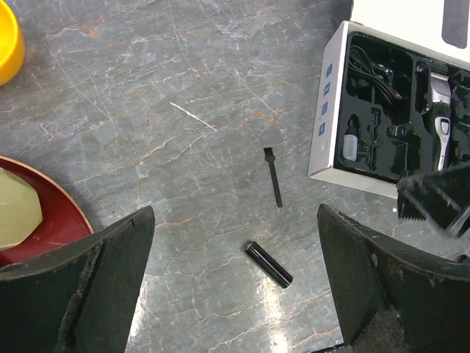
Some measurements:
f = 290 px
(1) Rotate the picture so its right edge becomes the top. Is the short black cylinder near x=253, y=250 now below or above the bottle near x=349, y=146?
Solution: below
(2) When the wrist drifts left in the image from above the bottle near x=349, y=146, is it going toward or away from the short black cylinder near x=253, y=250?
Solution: toward
